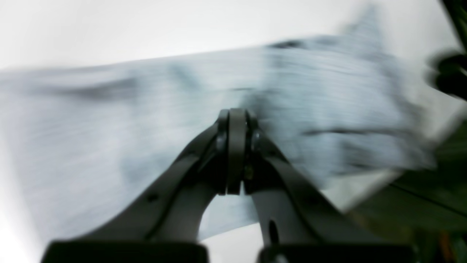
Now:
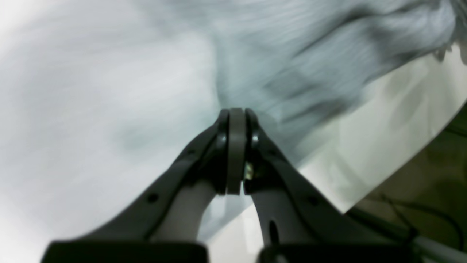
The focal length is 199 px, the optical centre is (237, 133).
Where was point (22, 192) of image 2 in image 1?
[83, 135]
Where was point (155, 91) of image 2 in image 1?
[211, 89]
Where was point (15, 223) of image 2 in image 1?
[65, 160]
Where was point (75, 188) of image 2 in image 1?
[130, 143]
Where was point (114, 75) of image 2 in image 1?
[187, 69]
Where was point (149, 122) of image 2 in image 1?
[201, 109]
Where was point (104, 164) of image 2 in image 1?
[159, 130]
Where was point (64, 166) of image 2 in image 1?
[127, 123]
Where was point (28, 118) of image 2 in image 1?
[114, 79]
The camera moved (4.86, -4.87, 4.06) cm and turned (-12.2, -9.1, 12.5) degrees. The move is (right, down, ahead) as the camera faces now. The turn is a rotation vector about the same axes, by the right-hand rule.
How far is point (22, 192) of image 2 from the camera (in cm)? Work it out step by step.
In image 1: (83, 135)
Lens distortion: too large to triangulate
Depth ≈ 12.9 cm
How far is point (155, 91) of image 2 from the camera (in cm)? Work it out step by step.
In image 1: (211, 89)
Lens distortion: small
Corrected for the turn = (211, 89) rotated by (12.2, 9.1, -12.5) degrees = (228, 47)
Parallax in x = 228 - 155 = 73 px
Pixels from centre = 228 - 237 = -9 px
Depth = (focal length * move right - pixels from centre * move ahead) / parallax = (199 * 4.86 - (-9) * 4.06) / 73 = (967.14 - (-36.54)) / 73 = 1003.68 / 73 = 13.7 cm
